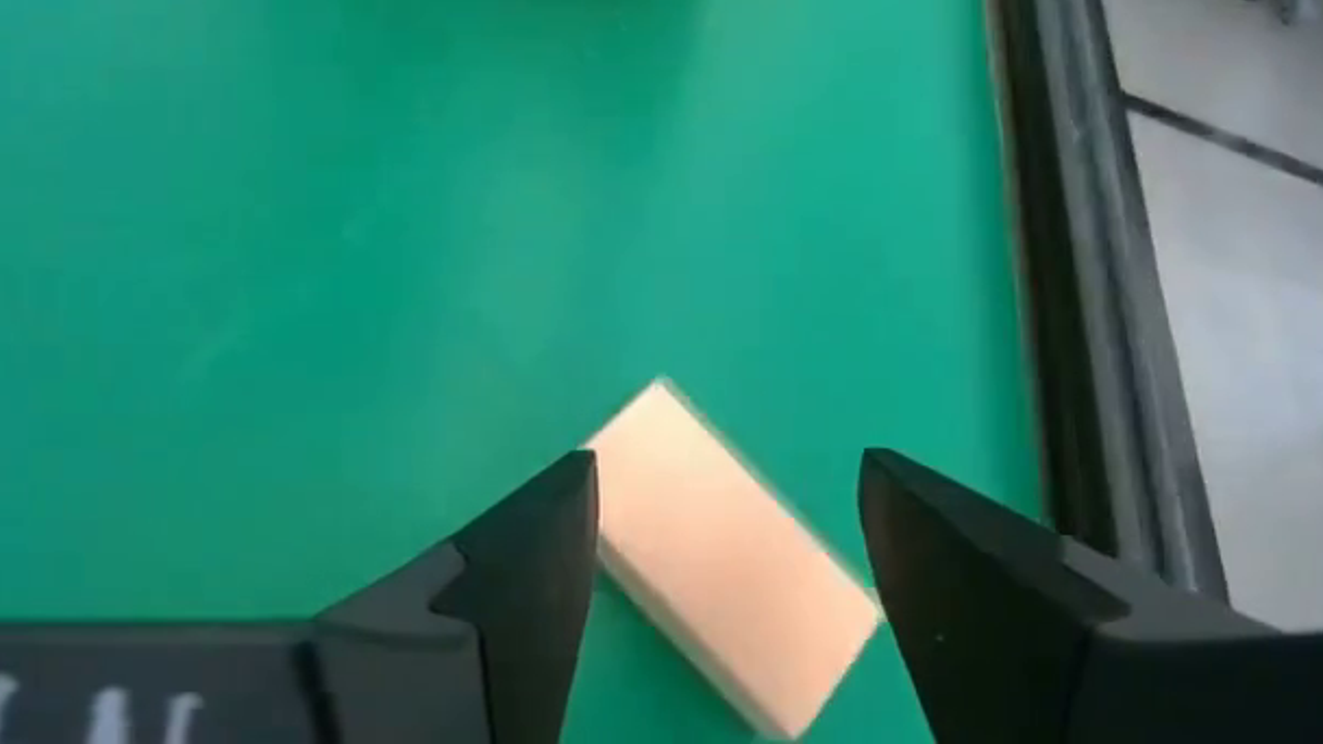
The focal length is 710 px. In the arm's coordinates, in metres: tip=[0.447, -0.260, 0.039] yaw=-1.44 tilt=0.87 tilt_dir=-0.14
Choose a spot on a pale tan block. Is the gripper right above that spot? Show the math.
Pale tan block: pixel (725, 575)
Where the gripper would land: (672, 519)
Gap right in the image ≈ 0.011 m
Gap up in the image ≈ -0.009 m
Image right, in the arm's axes = (cos(yaw), sin(yaw)) = (cos(-1.44), sin(-1.44)) = (0.130, -0.991)
Image up, in the arm's axes = (-sin(yaw), cos(yaw)) = (0.991, 0.130)
Move = gap right × image right + gap up × image up = 0.011 × (0.130, -0.991) + (-0.009) × (0.991, 0.130) = (-0.007, -0.012) m
Target = tip + move = (0.447, -0.260) + (-0.007, -0.012) = (0.440, -0.272) m
Distance to move = √((-0.007)² + (-0.012)²) = 0.014 m
Lined up (within 0.02 m)? 0.014 < 0.02, so yes
